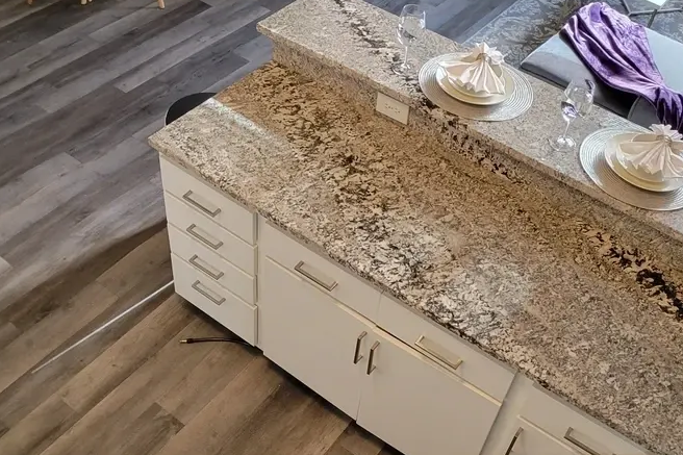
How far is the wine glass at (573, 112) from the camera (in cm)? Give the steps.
Endpoints: (580, 78), (570, 148)
Real span ≈ 19.8 cm
Span in pixels = √((580 - 570)² + (148 - 78)²) = 71 px
Focal length ≈ 750 px
Distance from the camera = focal length · real span / span in pixels = 750 · 19.8 / 71 = 209.2 cm
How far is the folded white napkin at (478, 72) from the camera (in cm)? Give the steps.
Endpoints: (444, 69), (502, 69)
Real span ≈ 16.6 cm
Span in pixels = 502 - 444 = 58 px
Distance from the camera = focal length · real span / span in pixels = 750 · 16.6 / 58 = 214.7 cm
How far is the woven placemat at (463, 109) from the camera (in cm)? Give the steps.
Endpoints: (418, 78), (532, 100)
Real span ≈ 33.6 cm
Span in pixels = √((532 - 418)² + (100 - 78)²) = 116 px
Distance from the camera = focal length · real span / span in pixels = 750 · 33.6 / 116 = 217.2 cm
